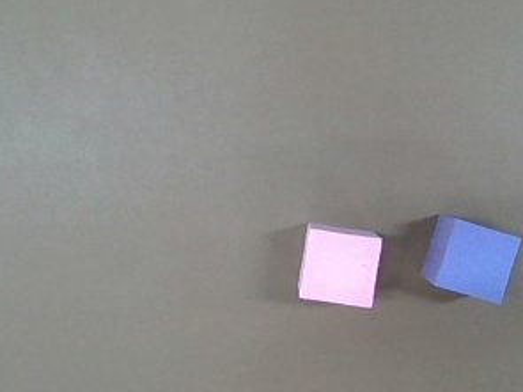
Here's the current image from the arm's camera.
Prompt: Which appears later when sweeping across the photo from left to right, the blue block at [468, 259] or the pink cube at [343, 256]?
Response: the blue block

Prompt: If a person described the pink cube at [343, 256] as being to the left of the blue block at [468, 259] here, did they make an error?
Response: no

